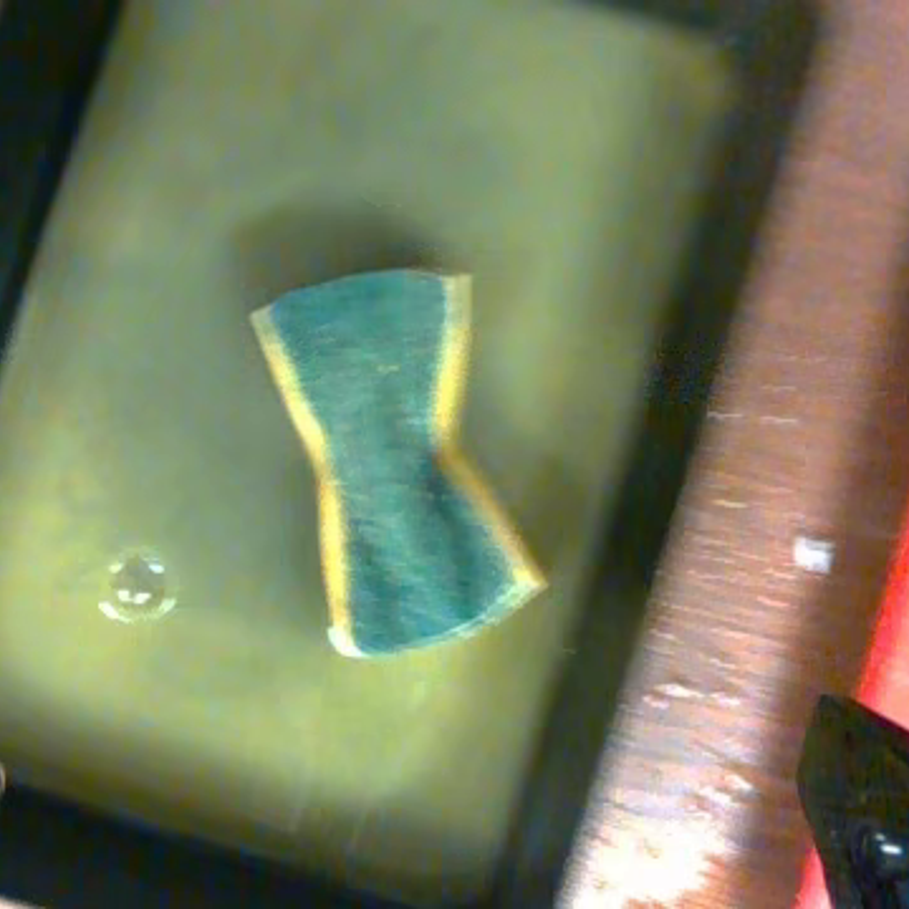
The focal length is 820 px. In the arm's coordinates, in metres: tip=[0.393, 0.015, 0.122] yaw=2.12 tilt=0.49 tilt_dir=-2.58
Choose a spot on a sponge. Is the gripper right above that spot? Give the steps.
Sponge: pixel (433, 571)
Where the gripper would land: (401, 613)
Error right in the image ~ 0.007 m
Error up in the image ~ 0.010 m
Image right, in the arm's axes = (cos(yaw), sin(yaw)) = (cos(2.12), sin(2.12)) = (-0.522, 0.853)
Image up, in the arm's axes = (-sin(yaw), cos(yaw)) = (-0.853, -0.522)
Move = error right * image right + error up * image up = 0.007 * (-0.522, 0.853) + 0.010 * (-0.853, -0.522) = (-0.012, 0.001) m
New position = tip + move = (0.393, 0.015) + (-0.012, 0.001) = (0.381, 0.016) m
Distance to move = sqrt((-0.012)**2 + 0.001**2) = 0.012 m
Lined up (within 0.02 m)? 0.012 < 0.02, so yes
